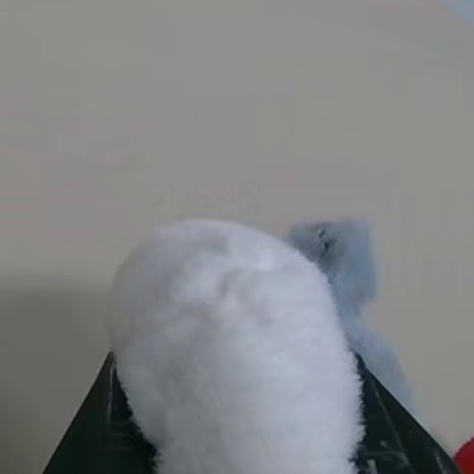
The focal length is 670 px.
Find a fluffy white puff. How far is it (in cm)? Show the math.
Pixel: (237, 364)
Edges: (157, 461), (361, 432)
Size in the image = sqrt((361 - 157)**2 + (461 - 432)**2) = 206 px
True size ~ 2.0 cm
Depth = focal length * true size / size in the image = 670 * 2.0 / 206 = 6.5 cm
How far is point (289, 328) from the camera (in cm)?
6.6
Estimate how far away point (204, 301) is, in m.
0.07
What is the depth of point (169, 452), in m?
0.06
